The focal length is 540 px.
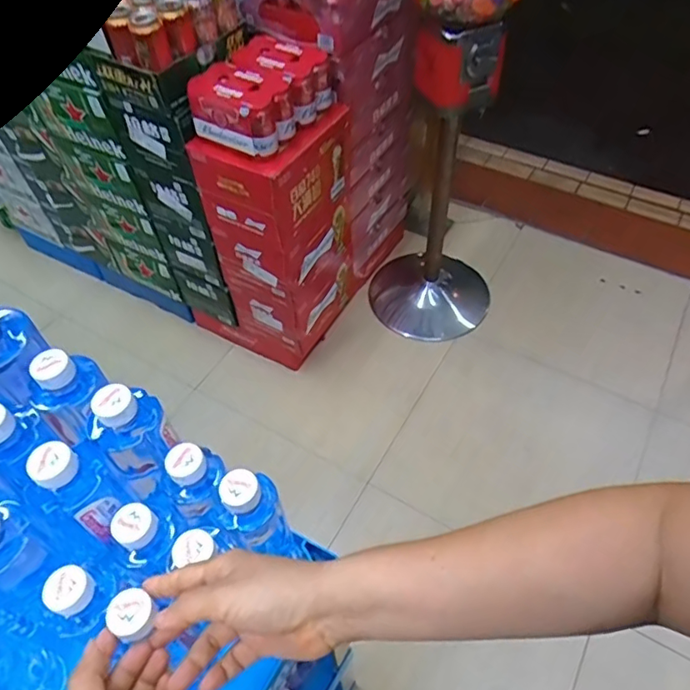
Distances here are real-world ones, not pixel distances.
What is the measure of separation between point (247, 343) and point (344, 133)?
28.11 inches

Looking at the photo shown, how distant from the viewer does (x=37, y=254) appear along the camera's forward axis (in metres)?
2.029

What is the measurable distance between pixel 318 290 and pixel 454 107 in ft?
1.849

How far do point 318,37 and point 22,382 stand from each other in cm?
95.9

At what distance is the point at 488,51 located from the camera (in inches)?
42.51

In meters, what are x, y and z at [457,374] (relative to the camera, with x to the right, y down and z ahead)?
(0.357, 0.093, 1.715)

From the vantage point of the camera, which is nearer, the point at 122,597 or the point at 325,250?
the point at 122,597

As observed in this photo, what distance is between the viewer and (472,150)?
2358 mm

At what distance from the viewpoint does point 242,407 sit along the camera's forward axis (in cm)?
155.7

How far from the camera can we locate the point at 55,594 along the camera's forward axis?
1.284ft

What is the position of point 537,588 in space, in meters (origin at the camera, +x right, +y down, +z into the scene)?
(0.112, 0.142, 0.316)

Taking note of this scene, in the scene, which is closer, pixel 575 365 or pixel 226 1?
pixel 226 1

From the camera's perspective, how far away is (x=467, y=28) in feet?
3.428

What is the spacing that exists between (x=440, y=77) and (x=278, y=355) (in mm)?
865

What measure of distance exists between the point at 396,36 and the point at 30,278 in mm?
1540

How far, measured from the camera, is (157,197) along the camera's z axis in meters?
1.328

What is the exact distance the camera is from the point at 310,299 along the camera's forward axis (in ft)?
4.732

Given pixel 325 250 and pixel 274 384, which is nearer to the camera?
pixel 325 250

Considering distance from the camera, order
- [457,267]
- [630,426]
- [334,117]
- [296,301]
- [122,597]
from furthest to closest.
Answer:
[457,267] → [630,426] → [296,301] → [334,117] → [122,597]

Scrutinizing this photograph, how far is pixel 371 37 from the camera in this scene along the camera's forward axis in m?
1.217

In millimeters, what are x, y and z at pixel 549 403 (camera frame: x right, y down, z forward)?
(596, 171, 1582)

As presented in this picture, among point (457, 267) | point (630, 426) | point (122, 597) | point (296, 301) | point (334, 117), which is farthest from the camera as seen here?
point (457, 267)

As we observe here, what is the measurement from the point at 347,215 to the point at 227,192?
0.400 metres
